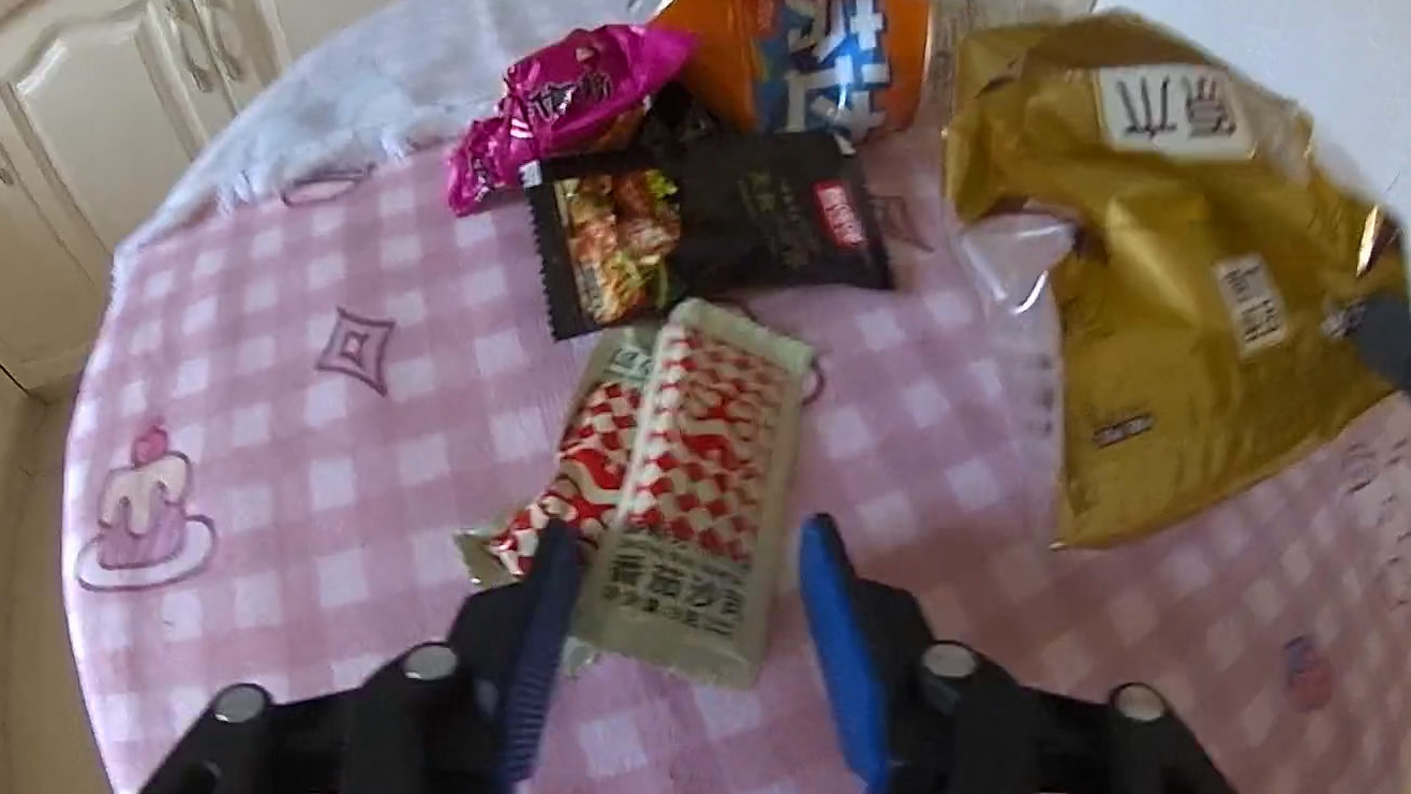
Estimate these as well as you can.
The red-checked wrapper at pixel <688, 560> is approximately 34 mm in width.
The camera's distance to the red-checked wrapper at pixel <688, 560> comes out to 121 mm.
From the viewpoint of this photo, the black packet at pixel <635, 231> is 164 mm away.
